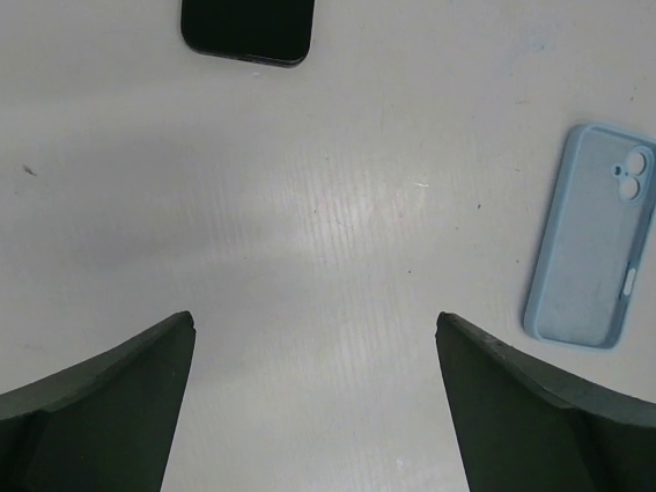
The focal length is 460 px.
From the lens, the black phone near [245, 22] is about 24.8 cm away.
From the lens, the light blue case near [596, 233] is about 31.3 cm away.
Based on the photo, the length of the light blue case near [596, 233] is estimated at 15.0 cm.
